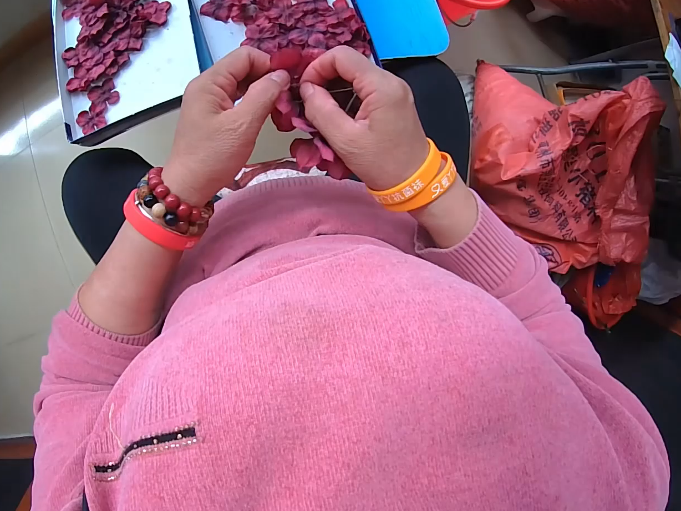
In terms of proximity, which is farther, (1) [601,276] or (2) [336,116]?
(1) [601,276]

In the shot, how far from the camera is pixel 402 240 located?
0.29m

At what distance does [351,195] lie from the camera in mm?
308

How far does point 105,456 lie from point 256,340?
99 millimetres

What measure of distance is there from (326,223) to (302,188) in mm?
55

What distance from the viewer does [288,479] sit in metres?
0.12

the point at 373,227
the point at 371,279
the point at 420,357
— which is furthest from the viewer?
the point at 373,227

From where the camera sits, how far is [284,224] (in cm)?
27.4

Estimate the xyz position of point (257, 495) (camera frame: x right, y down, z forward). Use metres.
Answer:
(-0.031, 0.095, 0.108)

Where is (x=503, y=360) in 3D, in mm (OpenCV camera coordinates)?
(82, 49, 149)

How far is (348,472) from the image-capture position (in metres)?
0.12

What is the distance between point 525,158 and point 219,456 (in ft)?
2.37

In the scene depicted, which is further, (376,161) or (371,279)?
(376,161)

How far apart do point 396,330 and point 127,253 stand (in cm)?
18.9

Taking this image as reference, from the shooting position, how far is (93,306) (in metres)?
0.21

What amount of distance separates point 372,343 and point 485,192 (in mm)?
627

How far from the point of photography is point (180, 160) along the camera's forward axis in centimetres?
19.6

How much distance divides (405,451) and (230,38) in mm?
500

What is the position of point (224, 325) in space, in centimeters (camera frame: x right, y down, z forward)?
(-5.5, 3.3, 15.3)

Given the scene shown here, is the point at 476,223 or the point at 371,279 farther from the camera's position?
the point at 476,223

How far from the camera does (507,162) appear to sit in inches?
24.07

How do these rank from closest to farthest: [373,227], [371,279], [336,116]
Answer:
[371,279] < [336,116] < [373,227]

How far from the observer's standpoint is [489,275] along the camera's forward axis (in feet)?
0.86
